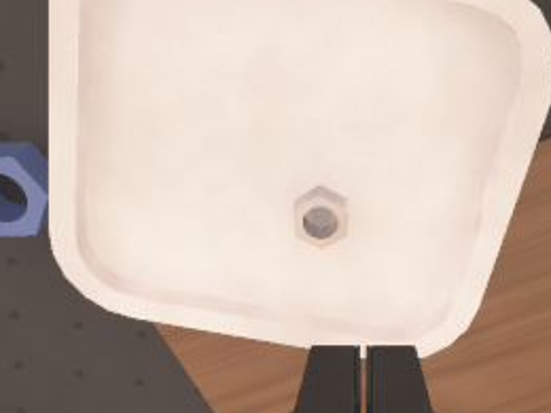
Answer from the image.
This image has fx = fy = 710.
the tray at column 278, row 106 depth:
213 mm
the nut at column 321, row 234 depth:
223 mm
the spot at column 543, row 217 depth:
221 mm
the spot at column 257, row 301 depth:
241 mm
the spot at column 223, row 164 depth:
222 mm
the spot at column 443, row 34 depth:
199 mm
